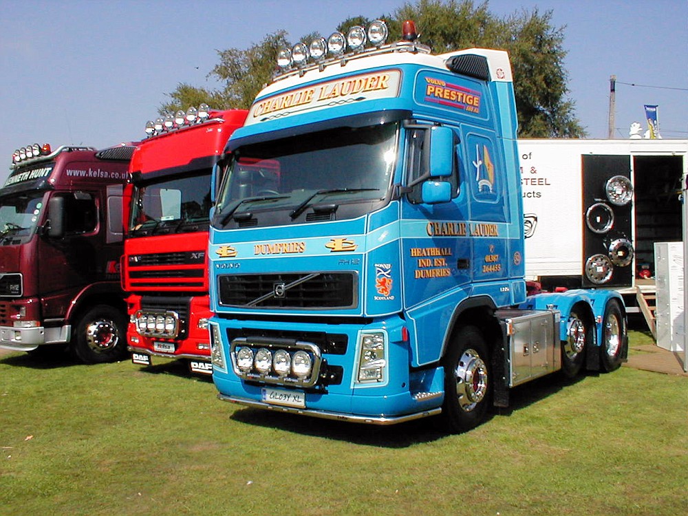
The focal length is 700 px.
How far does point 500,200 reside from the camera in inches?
284

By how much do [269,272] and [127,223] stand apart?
4.50m

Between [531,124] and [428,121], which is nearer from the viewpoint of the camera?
[428,121]

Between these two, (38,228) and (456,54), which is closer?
(456,54)

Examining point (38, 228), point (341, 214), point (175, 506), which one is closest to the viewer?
point (175, 506)

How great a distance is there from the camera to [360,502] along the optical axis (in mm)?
4812

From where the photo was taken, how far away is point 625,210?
11.8 metres

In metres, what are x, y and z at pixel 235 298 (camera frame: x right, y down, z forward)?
(-1.03, 0.39, 6.63)

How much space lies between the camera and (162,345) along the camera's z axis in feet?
30.0

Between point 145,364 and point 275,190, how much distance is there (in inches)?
173

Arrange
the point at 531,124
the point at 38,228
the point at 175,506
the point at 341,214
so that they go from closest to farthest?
the point at 175,506
the point at 341,214
the point at 38,228
the point at 531,124

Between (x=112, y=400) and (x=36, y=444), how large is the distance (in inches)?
72.1

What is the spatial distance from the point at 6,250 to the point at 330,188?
22.9 ft

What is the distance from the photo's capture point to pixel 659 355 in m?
10.6

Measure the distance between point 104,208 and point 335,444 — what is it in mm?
6705

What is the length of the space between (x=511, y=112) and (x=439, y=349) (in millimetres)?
3018

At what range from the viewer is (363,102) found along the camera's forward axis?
19.8 ft

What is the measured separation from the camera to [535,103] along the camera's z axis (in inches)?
1192

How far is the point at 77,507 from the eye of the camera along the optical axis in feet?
16.0

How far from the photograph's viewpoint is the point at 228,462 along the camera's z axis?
5801 millimetres

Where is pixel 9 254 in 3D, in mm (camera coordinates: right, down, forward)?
(-5118, -47, 10695)

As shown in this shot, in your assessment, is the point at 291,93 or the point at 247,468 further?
the point at 291,93

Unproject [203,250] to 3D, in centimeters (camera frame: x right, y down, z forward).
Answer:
(-172, -9, 856)
